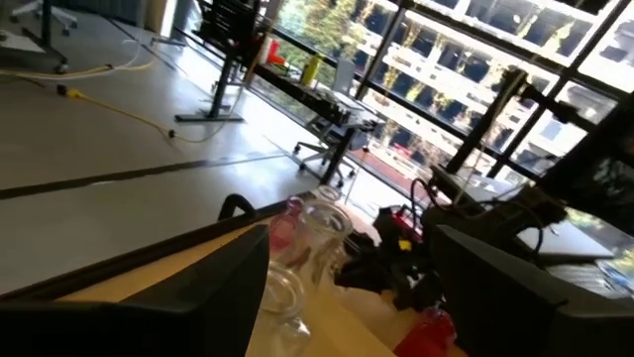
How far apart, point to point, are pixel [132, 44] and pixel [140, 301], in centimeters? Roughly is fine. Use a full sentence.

The distance from pixel [132, 44] to pixel [140, 301] is 442 cm.

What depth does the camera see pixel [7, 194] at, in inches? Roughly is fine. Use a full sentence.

From the viewpoint of this photo, pixel [7, 194] is 55 in away.

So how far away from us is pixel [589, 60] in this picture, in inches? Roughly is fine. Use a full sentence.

The camera is separated from pixel [589, 60] by 98 in.

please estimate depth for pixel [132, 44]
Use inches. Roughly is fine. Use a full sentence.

The camera is separated from pixel [132, 44] by 142 in.

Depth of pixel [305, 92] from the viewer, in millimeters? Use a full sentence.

The camera sees pixel [305, 92] at a depth of 2024 mm.

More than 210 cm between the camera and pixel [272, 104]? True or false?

true

